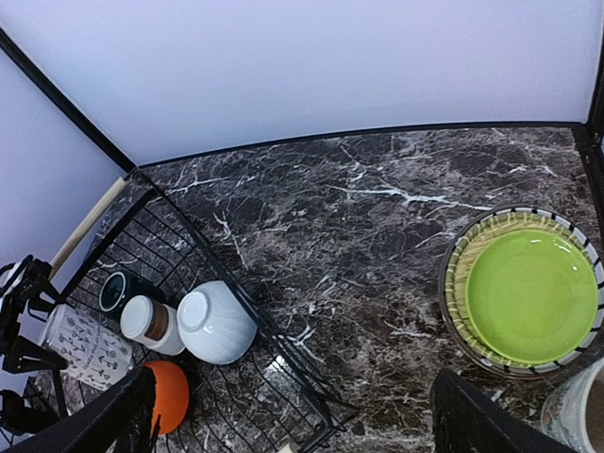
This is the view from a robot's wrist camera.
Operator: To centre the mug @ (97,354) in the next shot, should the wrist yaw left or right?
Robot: left
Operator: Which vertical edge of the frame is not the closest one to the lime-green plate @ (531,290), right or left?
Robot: left
